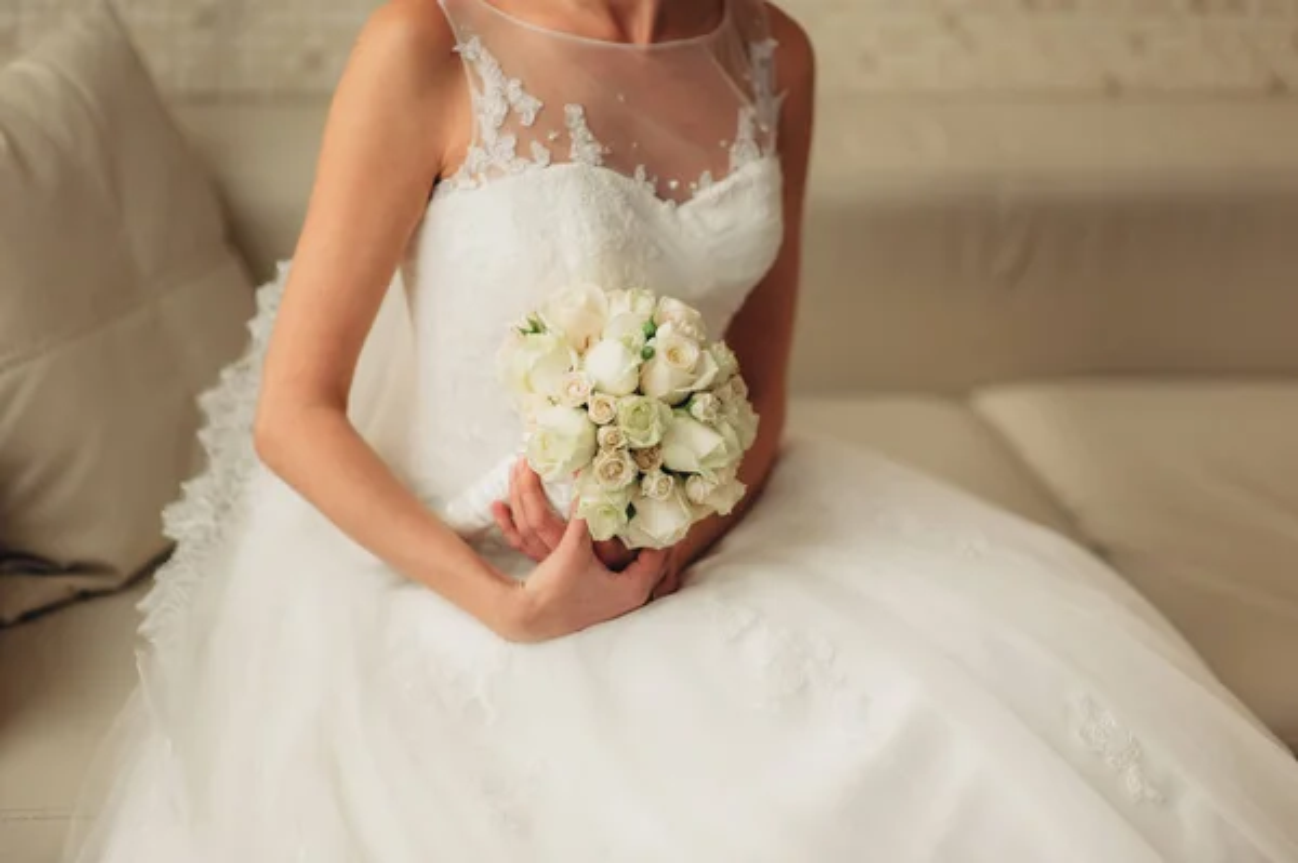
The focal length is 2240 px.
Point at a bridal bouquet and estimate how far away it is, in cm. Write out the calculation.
Location: (624, 416)
Edge pixels: (511, 327), (736, 502)
Span in pixels = √((736 - 511)² + (502 - 327)²) = 285 px
Physical span ≈ 21.0 cm
Distance = focal length · physical span / span in pixels = 2240 · 21.0 / 285 = 165.1 cm
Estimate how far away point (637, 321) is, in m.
1.663
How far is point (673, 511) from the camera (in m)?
1.670
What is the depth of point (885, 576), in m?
1.832
